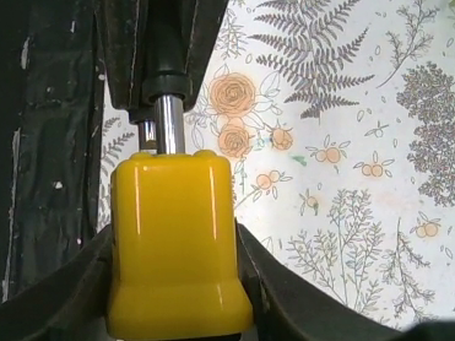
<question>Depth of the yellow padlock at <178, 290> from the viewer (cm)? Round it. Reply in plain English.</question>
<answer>The yellow padlock at <178, 290> has a depth from the camera of 9 centimeters.</answer>
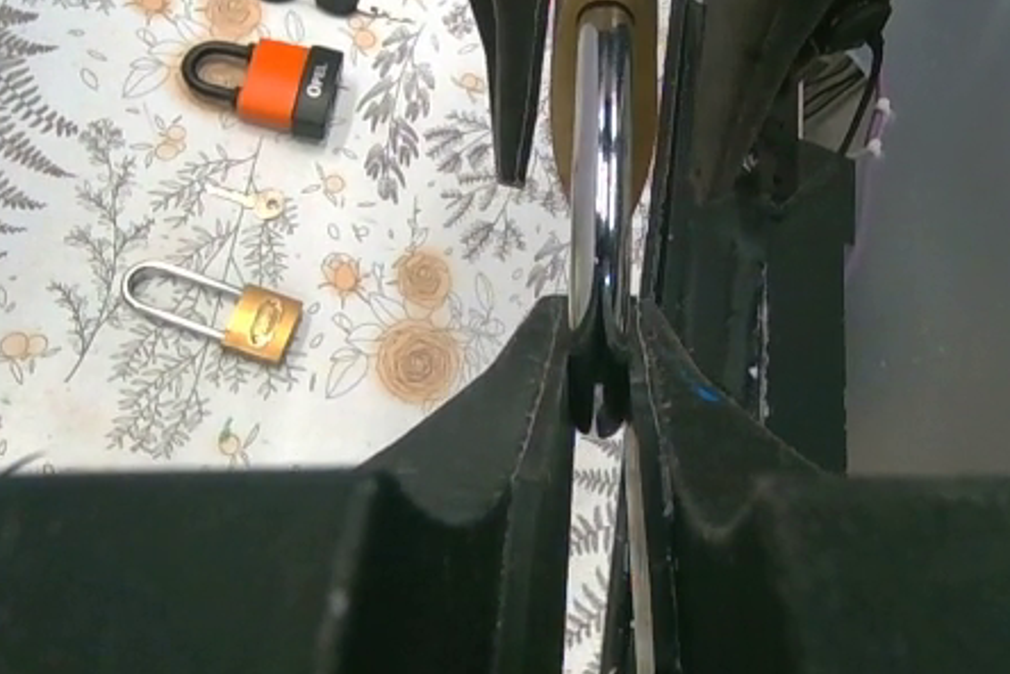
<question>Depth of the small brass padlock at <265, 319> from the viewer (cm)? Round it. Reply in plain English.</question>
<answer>The small brass padlock at <265, 319> has a depth from the camera of 39 centimeters.</answer>
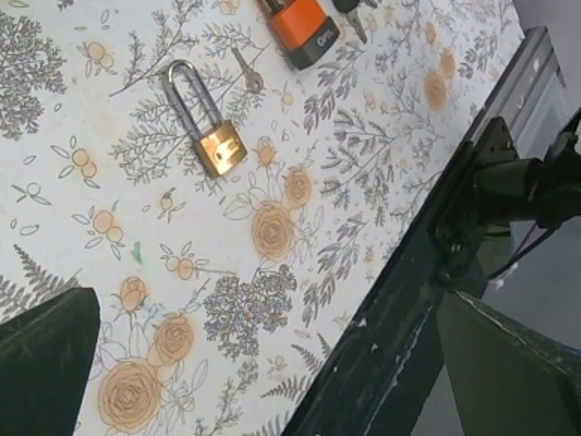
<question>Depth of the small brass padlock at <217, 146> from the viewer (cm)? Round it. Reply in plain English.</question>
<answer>The small brass padlock at <217, 146> has a depth from the camera of 37 centimeters.</answer>
